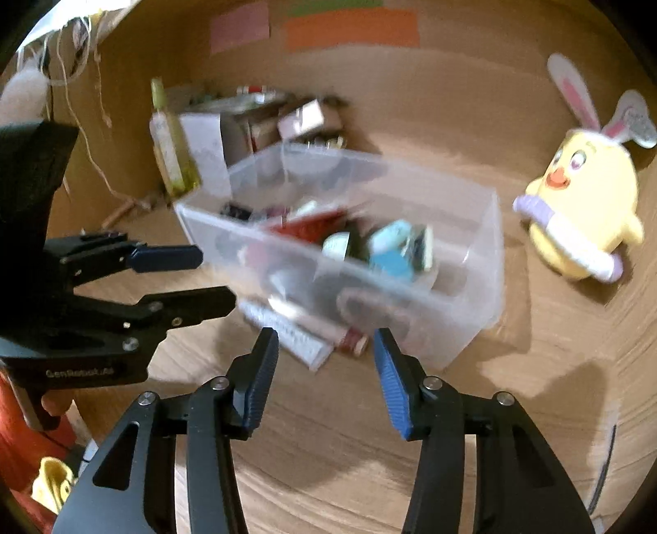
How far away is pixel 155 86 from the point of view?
9.15 inches

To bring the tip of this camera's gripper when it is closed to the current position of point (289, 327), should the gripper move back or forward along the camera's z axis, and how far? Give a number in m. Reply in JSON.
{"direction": "forward", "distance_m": 0.051}

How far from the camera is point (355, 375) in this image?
0.16 meters

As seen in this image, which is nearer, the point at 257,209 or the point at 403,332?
the point at 403,332

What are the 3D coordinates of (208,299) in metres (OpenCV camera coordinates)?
(-0.061, 0.014, 0.124)

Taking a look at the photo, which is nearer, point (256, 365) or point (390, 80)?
point (256, 365)

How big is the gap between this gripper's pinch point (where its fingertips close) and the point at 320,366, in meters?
0.05

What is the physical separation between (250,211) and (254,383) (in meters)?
0.20

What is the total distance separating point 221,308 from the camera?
0.13 m

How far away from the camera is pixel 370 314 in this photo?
0.16 m

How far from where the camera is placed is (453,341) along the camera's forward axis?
133mm

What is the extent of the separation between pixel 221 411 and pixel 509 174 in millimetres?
411

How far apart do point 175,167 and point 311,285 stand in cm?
33.2

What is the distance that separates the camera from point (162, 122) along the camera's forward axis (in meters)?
0.27

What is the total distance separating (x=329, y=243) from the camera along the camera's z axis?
200 mm

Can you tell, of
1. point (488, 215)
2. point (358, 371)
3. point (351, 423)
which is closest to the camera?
point (351, 423)

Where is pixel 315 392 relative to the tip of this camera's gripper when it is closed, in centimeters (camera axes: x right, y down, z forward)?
(-0.7, 4.4, 2.8)

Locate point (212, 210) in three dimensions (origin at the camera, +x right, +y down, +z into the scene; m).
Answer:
(-0.110, -0.061, 0.230)

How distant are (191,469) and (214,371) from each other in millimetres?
141

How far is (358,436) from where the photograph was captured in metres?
0.13

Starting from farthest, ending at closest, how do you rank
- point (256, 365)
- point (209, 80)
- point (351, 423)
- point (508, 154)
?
point (209, 80) → point (508, 154) → point (351, 423) → point (256, 365)

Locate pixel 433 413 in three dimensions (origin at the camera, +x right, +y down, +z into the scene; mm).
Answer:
(33, 42, 62)

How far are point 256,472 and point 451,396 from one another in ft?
0.42

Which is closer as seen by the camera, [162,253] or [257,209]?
[162,253]

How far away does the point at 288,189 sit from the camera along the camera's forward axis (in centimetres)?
31.9

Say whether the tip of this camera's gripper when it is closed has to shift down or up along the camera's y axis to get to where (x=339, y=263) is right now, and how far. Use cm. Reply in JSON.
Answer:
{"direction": "up", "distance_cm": 4.1}

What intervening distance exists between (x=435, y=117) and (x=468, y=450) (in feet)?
1.24
